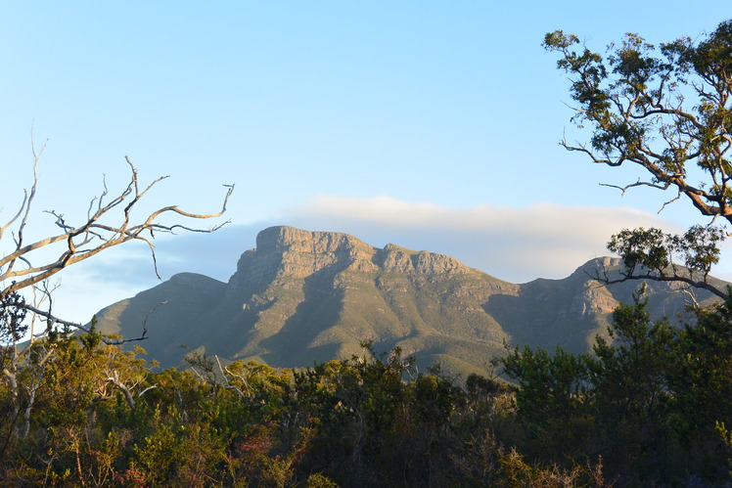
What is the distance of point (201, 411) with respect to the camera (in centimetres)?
2514

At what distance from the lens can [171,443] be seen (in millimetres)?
15117

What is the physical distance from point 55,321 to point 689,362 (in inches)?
722

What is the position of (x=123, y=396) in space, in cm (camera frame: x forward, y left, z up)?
(3603, 1409, -888)

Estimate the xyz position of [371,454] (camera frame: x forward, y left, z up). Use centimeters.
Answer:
(1816, -16, -617)

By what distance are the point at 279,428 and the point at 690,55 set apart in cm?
2180

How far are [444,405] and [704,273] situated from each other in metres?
12.2

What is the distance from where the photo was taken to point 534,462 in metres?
17.0

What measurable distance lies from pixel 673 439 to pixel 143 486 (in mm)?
15960

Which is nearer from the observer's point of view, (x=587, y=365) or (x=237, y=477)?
(x=237, y=477)

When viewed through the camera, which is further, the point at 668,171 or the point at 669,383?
the point at 668,171

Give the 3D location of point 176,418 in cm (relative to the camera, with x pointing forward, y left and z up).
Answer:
(2094, 640, -589)

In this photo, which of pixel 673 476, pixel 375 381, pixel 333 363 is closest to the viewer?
pixel 673 476

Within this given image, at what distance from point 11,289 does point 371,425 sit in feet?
42.5

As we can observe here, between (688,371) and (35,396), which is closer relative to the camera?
(35,396)

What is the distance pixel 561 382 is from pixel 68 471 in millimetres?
17759

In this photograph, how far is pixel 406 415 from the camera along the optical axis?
62.1 ft

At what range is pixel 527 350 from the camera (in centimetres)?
2862

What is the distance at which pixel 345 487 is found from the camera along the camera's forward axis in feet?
54.4

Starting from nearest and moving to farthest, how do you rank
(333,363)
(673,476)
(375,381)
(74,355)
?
(74,355) < (673,476) < (375,381) < (333,363)

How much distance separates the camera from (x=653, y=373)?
21812mm

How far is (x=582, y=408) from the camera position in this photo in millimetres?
22469

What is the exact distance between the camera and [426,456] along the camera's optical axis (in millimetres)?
17656
